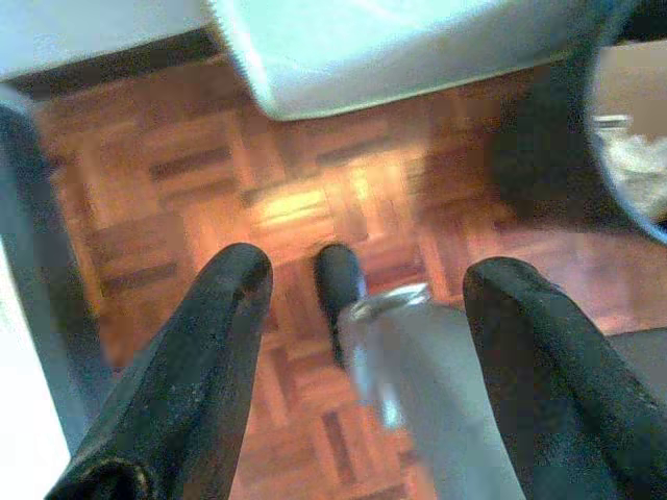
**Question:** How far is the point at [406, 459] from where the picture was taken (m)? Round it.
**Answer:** The camera is 0.68 m from the point at [406, 459].

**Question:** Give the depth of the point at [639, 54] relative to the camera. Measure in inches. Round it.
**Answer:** It's roughly 18 in from the lens.

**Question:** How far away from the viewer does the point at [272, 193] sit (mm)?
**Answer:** Its depth is about 651 mm.

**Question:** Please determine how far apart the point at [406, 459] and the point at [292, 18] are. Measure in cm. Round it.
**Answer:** approx 65 cm

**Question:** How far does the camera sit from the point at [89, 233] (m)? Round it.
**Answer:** I'd say 0.64 m.

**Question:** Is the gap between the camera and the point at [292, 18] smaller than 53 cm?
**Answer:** Yes

